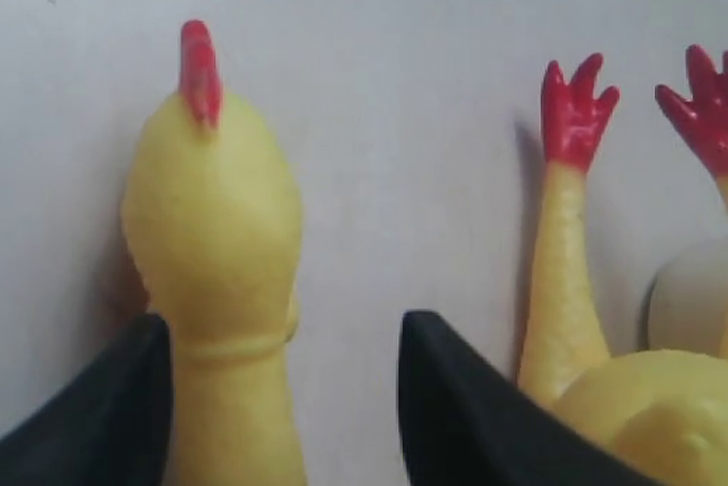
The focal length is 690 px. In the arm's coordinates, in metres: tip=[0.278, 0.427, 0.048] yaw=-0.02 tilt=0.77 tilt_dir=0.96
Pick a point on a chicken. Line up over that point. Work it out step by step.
Chicken: pixel (213, 220)
Spot straight below the gripper: (236, 360)
Error right in the image ≈ -0.010 m
Error up in the image ≈ 0.026 m
Image right, in the arm's axes = (cos(yaw), sin(yaw)) = (cos(-0.02), sin(-0.02)) = (1.000, -0.020)
Image up, in the arm's axes = (-sin(yaw), cos(yaw)) = (0.020, 1.000)
Move = error right × image right + error up × image up = -0.010 × (1.000, -0.020) + 0.026 × (0.020, 1.000) = (-0.009, 0.026) m
New position = tip + move = (0.278, 0.427) + (-0.009, 0.026) = (0.269, 0.453) m
Distance to move = √((-0.009)² + 0.026²) = 0.028 m
Lined up before moving (within 0.02 m)? 0.028 ≥ 0.02, so no
